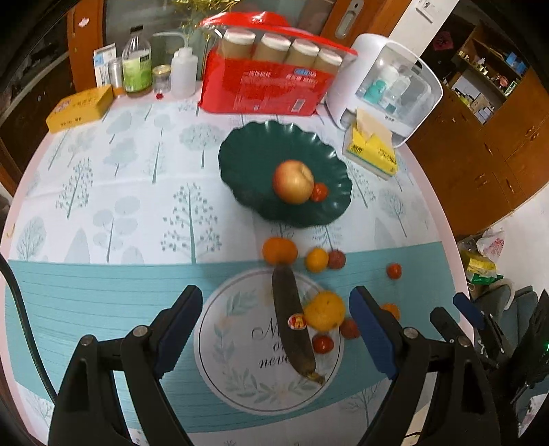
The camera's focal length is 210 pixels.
Report the vector from the camera to the apple as three numbers in centimeters, with axes x right, y up, z backward. -> (2.9, 7.1, -28.7)
Please provide the camera-relative position of the dark banana as an (x, y, z) triple in centimeters, using the convention x right, y up, z backward. -> (2.2, -10.2, -23.2)
Write the position of the yellow tissue pack relative to the camera as x, y, z, in centimeters, using the axes x right, y up, z backward. -> (22.1, 18.2, -41.0)
Hey, could you tell me where the large yellow citrus sits relative to the gripper camera? Give me x, y, z in centimeters, with the axes defined as x right, y up, z backward. -> (6.1, -9.3, -23.3)
